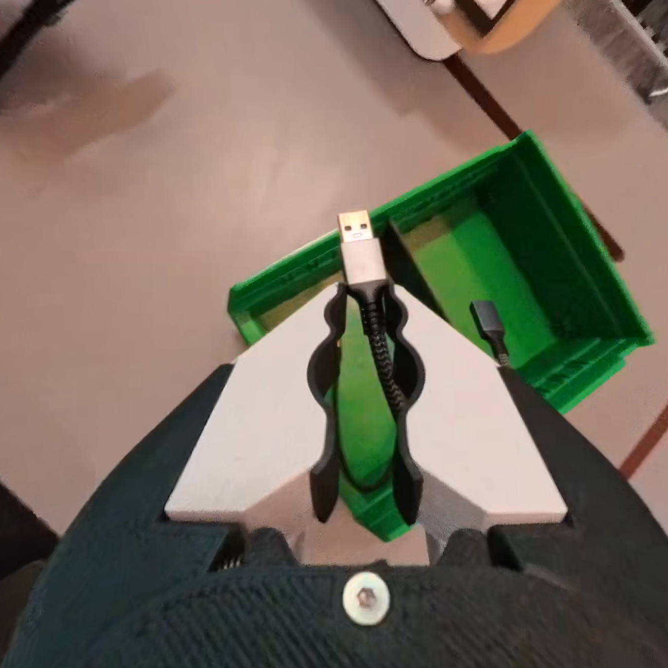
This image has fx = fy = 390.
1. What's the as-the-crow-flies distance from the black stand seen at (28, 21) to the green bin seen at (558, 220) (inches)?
Straight line: 19.6 inches.
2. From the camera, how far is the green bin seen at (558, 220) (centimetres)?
About 33.4 centimetres.
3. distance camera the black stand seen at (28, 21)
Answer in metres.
I'd say 0.362 metres.
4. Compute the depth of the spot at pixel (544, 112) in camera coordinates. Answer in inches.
About 16.8 inches from the camera.
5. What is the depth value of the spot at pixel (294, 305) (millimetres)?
The depth is 384 millimetres.
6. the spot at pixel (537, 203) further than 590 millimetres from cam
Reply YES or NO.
NO
